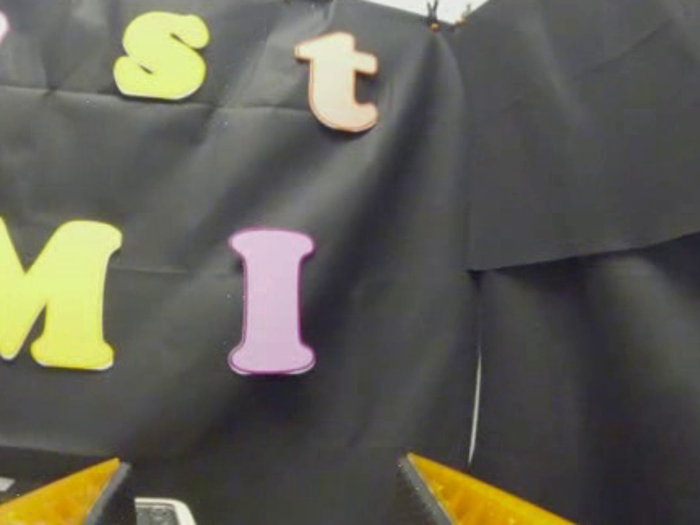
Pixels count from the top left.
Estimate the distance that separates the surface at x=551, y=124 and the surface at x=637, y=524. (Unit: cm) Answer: 80.8
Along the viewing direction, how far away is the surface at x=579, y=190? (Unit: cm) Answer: 86.3
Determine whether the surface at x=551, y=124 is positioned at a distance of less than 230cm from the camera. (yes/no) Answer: Yes
